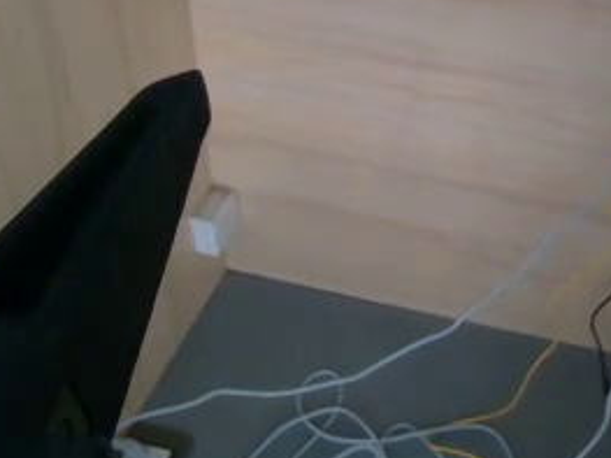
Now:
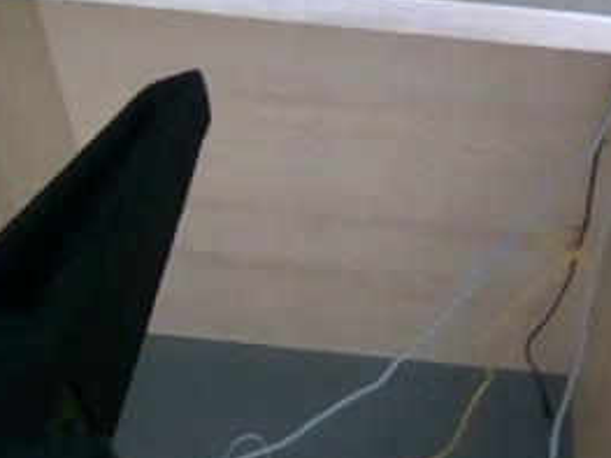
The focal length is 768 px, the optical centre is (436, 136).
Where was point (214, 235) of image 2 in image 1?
[312, 183]
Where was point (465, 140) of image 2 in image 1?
[551, 111]
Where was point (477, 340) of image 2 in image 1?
[544, 310]
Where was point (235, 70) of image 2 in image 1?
[349, 28]
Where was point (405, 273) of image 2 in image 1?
[483, 236]
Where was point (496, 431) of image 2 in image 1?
[555, 396]
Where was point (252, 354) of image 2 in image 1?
[334, 300]
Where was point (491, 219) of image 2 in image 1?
[569, 191]
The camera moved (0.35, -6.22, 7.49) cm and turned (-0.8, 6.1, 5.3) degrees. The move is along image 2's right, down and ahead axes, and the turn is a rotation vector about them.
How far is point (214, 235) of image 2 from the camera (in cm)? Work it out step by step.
Same point in image 1: (312, 183)
Lens distortion: small
Without the rotation = (312, 183) rotated by (0.8, -6.1, -5.3) degrees = (231, 189)
Disparity in y = 189 − 235 = -46 px
Pixels from centre = 189 − 136 = 53 px
Depth = (focal length × move down − pixels from centre × move ahead) / disparity = (768 × (-6.22) − 53 × 7.49) / (-46) = (-4776.96 − 396.97) / (-46) = -5173.93 / (-46) = 112.5 cm
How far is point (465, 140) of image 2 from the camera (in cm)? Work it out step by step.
Same point in image 1: (551, 111)
Lens distortion: small
Without the rotation = (551, 111) rotated by (0.8, -6.1, -5.3) degrees = (465, 94)
Disparity in y = 94 − 140 = -46 px
Pixels from centre = 94 − 136 = -42 px
Depth = (focal length × move down − pixels from centre × move ahead) / disparity = (768 × (-6.22) − (-42) × 7.49) / (-46) = (-4776.96 − (-314.58)) / (-46) = -4462.38 / (-46) = 97.0 cm
